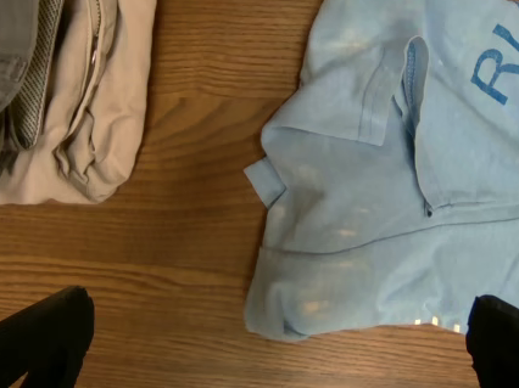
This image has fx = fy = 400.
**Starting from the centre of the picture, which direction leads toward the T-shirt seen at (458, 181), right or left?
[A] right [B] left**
A

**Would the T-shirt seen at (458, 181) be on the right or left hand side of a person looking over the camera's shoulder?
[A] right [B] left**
A

